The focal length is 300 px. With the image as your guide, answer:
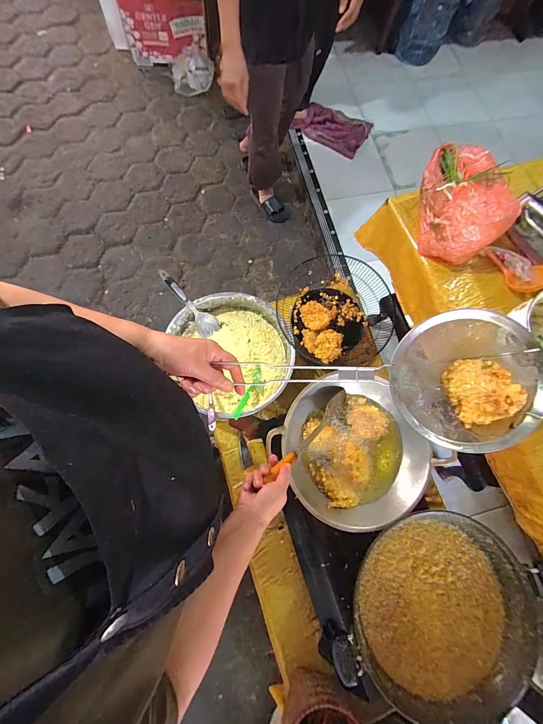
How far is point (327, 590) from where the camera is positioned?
2.448 ft

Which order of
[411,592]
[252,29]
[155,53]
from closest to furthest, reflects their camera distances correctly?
[411,592]
[252,29]
[155,53]

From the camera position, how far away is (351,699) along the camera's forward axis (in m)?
0.701

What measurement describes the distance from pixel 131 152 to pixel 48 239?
0.661 metres

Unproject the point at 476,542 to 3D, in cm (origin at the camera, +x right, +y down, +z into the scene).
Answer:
(49.5, 43.5, 71.4)

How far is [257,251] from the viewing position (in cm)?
151.7

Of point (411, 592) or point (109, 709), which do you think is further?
point (411, 592)

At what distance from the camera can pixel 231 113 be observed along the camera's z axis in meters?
1.723

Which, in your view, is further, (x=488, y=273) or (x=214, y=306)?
(x=214, y=306)

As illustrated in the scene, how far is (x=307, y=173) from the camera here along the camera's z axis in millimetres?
1613

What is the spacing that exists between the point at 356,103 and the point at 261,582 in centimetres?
227.4

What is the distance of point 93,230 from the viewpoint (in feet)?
4.906

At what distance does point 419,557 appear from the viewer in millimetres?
704

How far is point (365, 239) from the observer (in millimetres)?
865

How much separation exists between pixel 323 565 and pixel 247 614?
0.552 m

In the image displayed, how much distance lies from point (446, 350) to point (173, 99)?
2.140 meters

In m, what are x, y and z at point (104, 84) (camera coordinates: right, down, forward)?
(-0.986, -1.641, 1.752)

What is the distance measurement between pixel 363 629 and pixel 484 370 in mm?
613

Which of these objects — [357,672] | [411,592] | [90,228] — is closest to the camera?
[357,672]

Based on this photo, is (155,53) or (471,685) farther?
(155,53)

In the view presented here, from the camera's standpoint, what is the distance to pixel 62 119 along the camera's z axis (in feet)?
5.456

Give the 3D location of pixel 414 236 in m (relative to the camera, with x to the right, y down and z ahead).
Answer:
(0.374, -0.329, 0.775)

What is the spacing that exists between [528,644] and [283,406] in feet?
2.515
